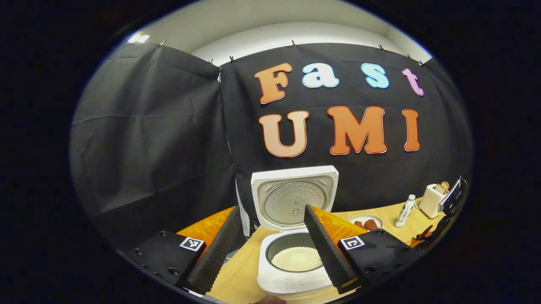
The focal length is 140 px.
Could you estimate how far the spot at (x=329, y=134) is from the camera? Use millimeters. Roughly is fine.
721
Estimate the real-world distance between the spot at (x=263, y=79) and the spot at (x=187, y=202). Use millimeters. Roughly is fine.
1056
Can you measure the spot at (x=261, y=134) to the spot at (x=329, y=134)? Use millimeters. Roughly is fine.
473
What depth does the camera see the spot at (x=325, y=98) at? Use millimeters. Roughly is fine.
700
